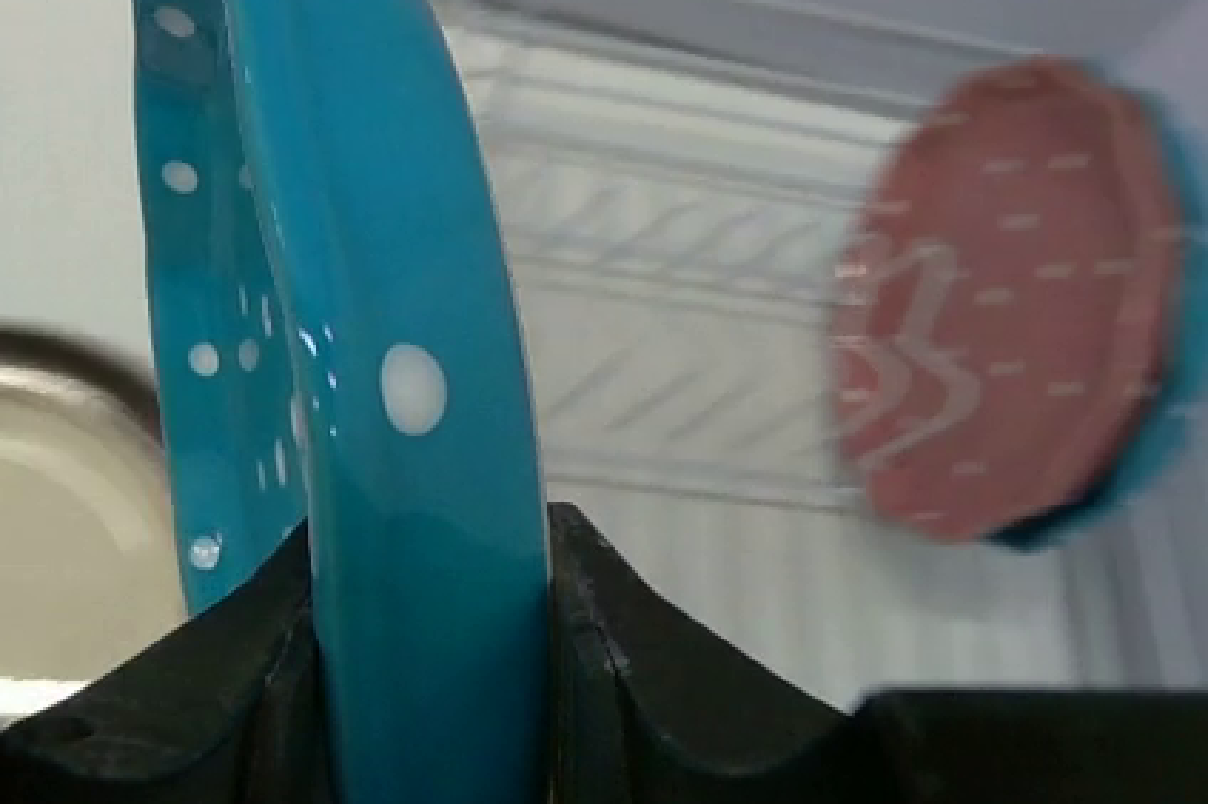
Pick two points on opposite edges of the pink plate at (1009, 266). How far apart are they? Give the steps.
Physical span ≈ 18.5 cm
Opposite edges: (908, 523), (1103, 82)
Span in the image = sqrt((1103 - 908)^2 + (523 - 82)^2) = 482 px
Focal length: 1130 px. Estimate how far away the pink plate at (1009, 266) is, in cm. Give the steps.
Distance = focal length * physical span / span in the image = 1130 * 18.5 / 482 = 43.4 cm
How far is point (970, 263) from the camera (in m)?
0.465
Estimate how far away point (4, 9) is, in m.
0.543
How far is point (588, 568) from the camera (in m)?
0.111
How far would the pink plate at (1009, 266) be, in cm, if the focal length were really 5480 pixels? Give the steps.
Distance = focal length * physical span / span in the image = 5480 * 18.5 / 482 = 210.3 cm
